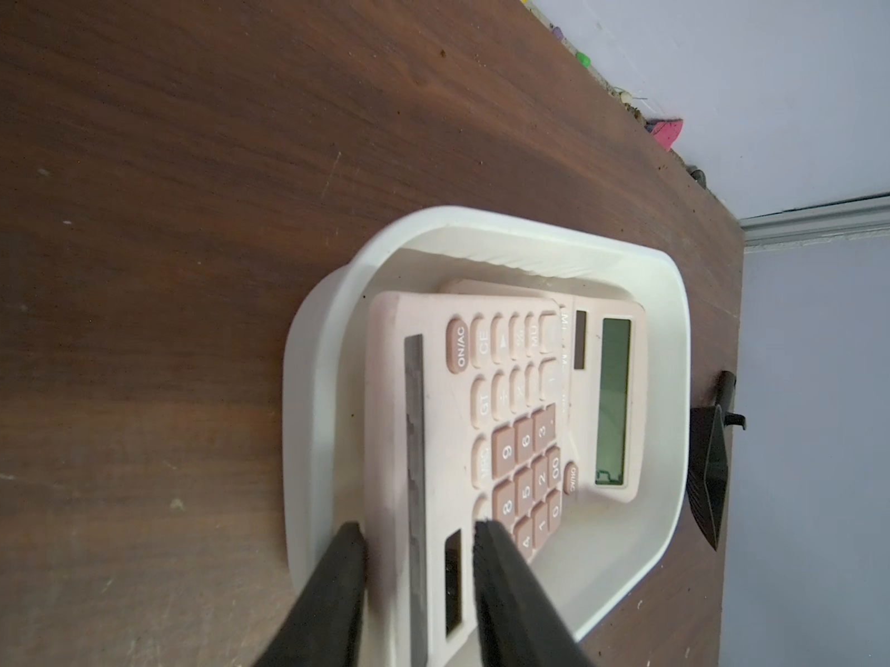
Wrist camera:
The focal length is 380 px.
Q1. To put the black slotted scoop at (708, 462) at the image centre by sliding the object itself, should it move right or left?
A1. left

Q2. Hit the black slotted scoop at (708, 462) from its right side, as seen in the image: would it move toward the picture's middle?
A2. yes

